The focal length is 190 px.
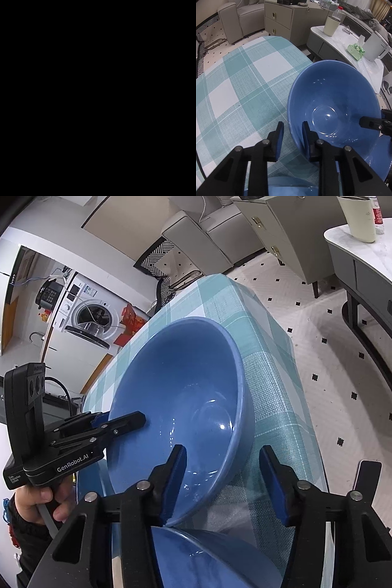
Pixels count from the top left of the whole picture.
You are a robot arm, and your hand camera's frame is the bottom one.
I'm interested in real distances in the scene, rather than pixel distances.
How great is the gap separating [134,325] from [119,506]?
1.542m

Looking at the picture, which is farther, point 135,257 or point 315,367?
point 135,257

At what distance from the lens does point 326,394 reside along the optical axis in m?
0.482

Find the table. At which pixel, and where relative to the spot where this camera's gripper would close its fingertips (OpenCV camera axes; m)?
(277, 365), offset (0.068, -0.075, 0.062)

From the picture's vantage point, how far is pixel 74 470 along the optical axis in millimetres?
124

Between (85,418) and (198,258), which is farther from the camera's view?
(198,258)

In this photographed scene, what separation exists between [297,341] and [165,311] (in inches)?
19.76

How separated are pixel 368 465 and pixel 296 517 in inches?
20.95

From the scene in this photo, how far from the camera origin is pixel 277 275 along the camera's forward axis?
774 millimetres

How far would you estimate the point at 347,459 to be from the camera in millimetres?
374

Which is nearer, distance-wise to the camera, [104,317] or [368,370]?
[368,370]

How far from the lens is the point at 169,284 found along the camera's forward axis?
1629 millimetres

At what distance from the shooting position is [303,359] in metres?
0.573

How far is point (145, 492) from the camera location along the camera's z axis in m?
0.072

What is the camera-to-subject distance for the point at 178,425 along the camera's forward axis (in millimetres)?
208

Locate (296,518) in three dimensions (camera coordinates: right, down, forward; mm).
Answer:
(39, 51, 54)

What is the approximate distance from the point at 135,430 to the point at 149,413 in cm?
2.5

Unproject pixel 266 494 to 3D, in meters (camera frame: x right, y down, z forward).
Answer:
(0.060, 0.092, 0.137)
